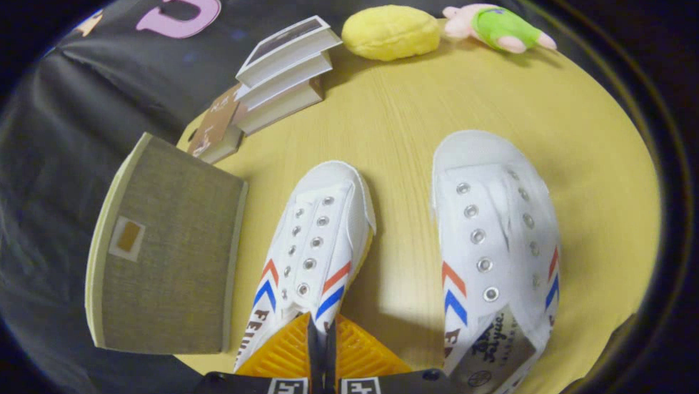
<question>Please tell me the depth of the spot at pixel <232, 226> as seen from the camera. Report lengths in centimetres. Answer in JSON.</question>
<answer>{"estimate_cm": 28.2}</answer>
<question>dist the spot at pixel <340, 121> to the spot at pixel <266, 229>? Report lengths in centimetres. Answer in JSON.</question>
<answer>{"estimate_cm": 18.2}</answer>
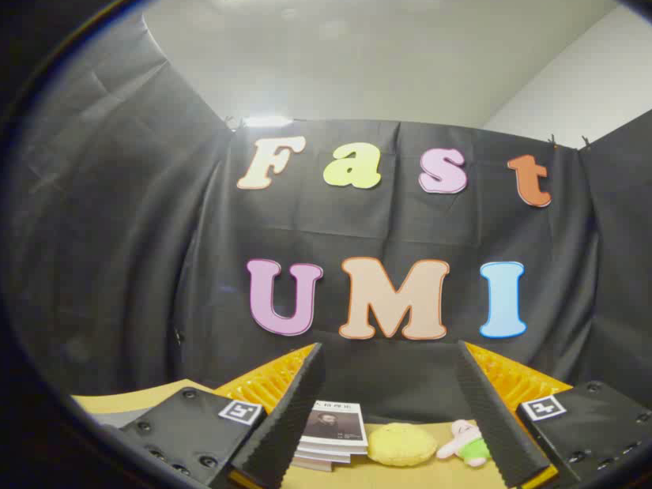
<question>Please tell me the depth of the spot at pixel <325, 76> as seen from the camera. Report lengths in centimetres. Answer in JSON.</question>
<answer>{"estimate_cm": 215.1}</answer>
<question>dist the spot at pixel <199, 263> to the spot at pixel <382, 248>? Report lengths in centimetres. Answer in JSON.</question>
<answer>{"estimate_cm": 79.4}</answer>
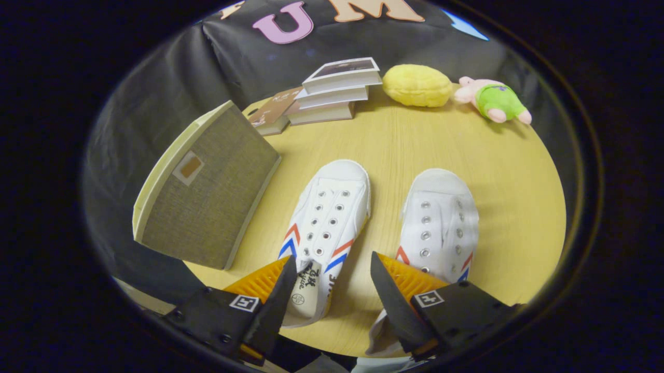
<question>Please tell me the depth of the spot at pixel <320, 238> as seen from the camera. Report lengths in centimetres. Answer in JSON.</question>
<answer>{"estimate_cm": 16.6}</answer>
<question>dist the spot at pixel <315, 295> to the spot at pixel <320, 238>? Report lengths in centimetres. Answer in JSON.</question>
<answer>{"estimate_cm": 6.8}</answer>
